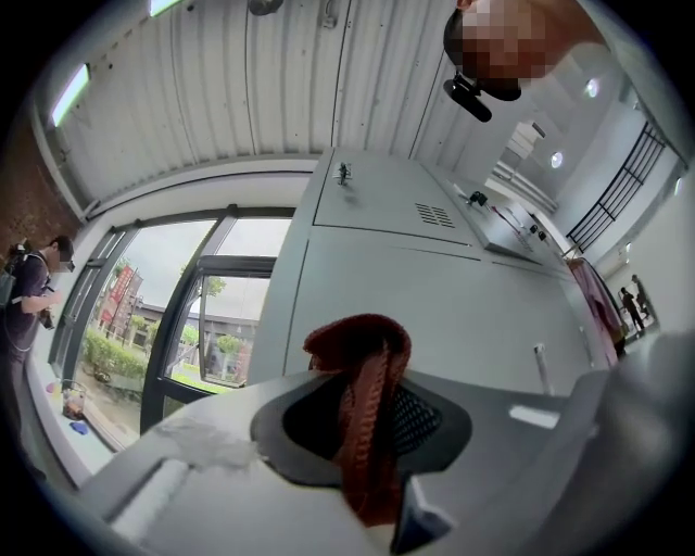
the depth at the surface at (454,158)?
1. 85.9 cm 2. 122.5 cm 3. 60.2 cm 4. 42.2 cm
2.
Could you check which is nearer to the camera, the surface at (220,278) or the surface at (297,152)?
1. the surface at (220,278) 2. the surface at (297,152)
1.
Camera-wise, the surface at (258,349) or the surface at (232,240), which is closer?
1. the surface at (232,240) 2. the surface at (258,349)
2.
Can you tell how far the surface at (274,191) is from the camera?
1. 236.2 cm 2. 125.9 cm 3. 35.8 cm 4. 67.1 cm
2.
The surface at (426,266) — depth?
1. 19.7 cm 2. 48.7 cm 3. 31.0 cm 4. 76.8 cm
1.
